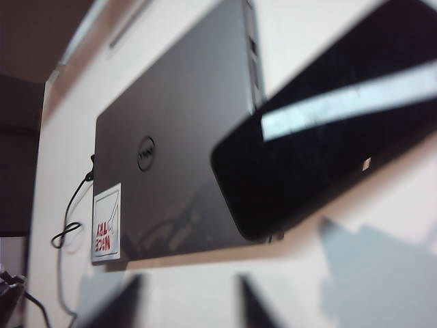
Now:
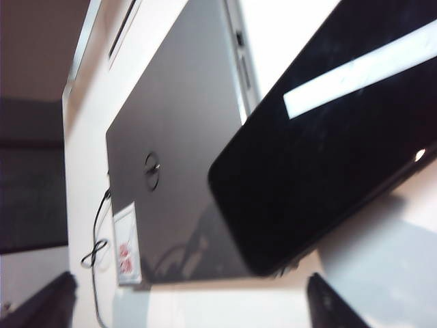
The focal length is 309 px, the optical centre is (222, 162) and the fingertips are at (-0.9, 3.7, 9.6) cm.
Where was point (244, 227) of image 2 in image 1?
[241, 199]
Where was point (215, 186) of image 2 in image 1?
[217, 163]
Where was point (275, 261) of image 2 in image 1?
[268, 225]
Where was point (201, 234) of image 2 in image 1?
[193, 209]
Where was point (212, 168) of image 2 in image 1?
[216, 147]
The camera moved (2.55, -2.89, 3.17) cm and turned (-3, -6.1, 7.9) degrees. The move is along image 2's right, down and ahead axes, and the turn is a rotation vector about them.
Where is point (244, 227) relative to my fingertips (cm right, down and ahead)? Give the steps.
Same point in image 1: (241, 199)
Lens distortion: small
With the camera's turn undone = (241, 199) rotated by (3, 6.1, -7.9) degrees = (278, 178)
Shift in y = 178 - 227 = -49 px
Pixels from centre = 178 - 162 = 16 px
Depth = (focal length · move down - pixels from centre · move ahead) / shift = (309 · (-2.89) - 16 · 3.17) / (-49) = (-893.01 - 50.72) / (-49) = -943.73 / (-49) = 19.3 cm
Right of the camera = (x - centre x) · depth / focal length = (244 - 222) · 19.3 / 309 = 1.4 cm
Down from the camera = (y - centre y) · depth / focal length = (227 - 162) · 19.3 / 309 = 4.1 cm
From the fingertips = (right, down, depth) - fingertips = (1.4, 4.1, 19.3) - (-0.9, 3.7, 9.6) = (2.3, 0.4, 9.7) cm
Between the fingers? no
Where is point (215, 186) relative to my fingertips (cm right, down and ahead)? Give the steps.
Same point in image 1: (217, 163)
Lens distortion: small
With the camera's turn undone = (217, 163) rotated by (3, 6.1, -7.9) degrees = (249, 145)
Shift in y = 145 - 186 = -41 px
Pixels from centre = 145 - 162 = -17 px
Depth = (focal length · move down - pixels from centre · move ahead) / shift = (309 · (-2.89) - (-17) · 3.17) / (-41) = (-893.01 - (-53.89)) / (-41) = -839.12 / (-41) = 20.5 cm
Right of the camera = (x - centre x) · depth / focal length = (215 - 222) · 20.5 / 309 = -0.5 cm
Down from the camera = (y - centre y) · depth / focal length = (186 - 162) · 20.5 / 309 = 1.6 cm
From the fingertips = (right, down, depth) - fingertips = (-0.5, 1.6, 20.5) - (-0.9, 3.7, 9.6) = (0.4, -2.1, 10.9) cm
Between the fingers? no
